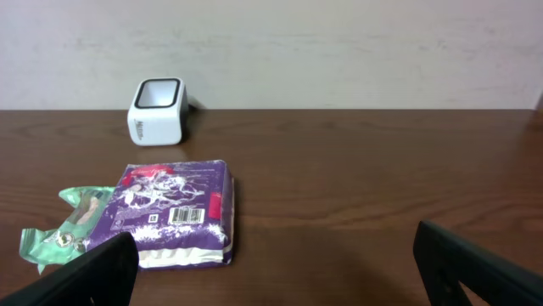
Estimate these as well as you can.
Q: How much do the fingers need to go left or right to get in line with the barcode at pixel (183, 216)?
A) left by 8.0 centimeters
B) right by 8.0 centimeters
A: A
Q: Is the gripper going to be short of the green packet at pixel (52, 246) even after moving 6 centimeters in the direction it points?
A) No
B) Yes
A: B
Q: Along the approach axis only, how far from the fingertips to the barcode at pixel (183, 216)?
A) 13.4 centimeters
B) 7.8 centimeters
A: A
